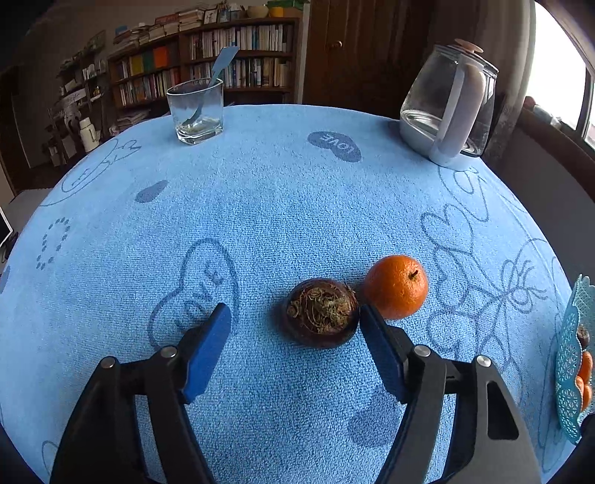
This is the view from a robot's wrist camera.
[request] Now determine: the spoon or the dark round fruit at (321,311), which is farther from the camera?
[reply] The spoon
[request] For my lab report, what is the width of the dark round fruit at (321,311) in inches?
[reply] Roughly 1.6 inches
